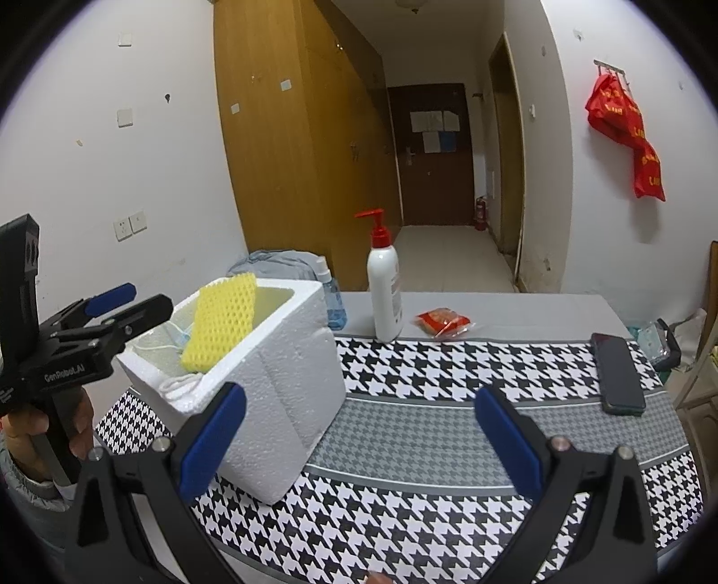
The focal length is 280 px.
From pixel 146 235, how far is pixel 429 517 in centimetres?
139.3

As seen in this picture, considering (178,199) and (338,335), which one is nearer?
(338,335)

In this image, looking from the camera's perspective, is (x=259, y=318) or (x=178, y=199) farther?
(x=178, y=199)

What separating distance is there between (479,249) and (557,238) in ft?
5.361

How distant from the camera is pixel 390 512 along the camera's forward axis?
0.661 ft

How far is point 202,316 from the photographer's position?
0.251 metres

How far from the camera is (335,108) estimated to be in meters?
1.459

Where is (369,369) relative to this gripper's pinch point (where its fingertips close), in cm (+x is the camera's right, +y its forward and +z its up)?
(1.2, 25.4, -5.4)

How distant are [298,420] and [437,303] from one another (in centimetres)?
35.3

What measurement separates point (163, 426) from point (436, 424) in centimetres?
38.9

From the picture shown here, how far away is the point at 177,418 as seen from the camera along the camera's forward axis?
0.505ft

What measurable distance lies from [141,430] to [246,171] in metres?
1.524

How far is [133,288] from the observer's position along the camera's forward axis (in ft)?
0.679

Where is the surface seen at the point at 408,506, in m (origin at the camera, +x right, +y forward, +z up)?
(0.046, 0.205, -0.188)

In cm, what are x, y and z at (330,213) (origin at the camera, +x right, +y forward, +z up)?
(-16.8, 153.6, 53.6)

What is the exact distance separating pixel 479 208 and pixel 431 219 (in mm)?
732

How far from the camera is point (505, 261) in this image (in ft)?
7.945

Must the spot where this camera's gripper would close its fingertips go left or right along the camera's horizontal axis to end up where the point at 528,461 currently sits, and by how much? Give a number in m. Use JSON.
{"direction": "right", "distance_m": 0.050}

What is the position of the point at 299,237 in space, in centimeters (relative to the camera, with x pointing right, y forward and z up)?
(-34.8, 154.7, 39.8)

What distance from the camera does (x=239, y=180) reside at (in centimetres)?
144.5

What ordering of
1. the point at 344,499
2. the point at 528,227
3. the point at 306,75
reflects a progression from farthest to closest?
the point at 528,227 → the point at 306,75 → the point at 344,499

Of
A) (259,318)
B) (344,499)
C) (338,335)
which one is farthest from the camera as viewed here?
(338,335)

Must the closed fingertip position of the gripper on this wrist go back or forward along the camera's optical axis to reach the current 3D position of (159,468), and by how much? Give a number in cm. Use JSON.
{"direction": "back", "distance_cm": 7.8}

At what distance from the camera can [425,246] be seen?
297.9 centimetres

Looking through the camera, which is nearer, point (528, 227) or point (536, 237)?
point (536, 237)

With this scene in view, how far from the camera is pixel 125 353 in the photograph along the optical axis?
0.644ft

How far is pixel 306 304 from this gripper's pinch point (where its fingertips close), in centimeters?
13.0
